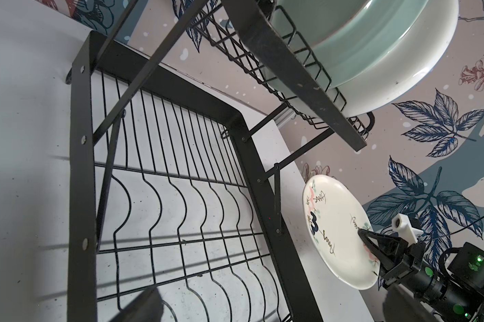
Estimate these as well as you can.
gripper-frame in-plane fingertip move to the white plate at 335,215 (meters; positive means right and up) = (0.129, -0.195)
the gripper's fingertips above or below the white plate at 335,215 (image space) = below
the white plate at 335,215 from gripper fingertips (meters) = 0.376
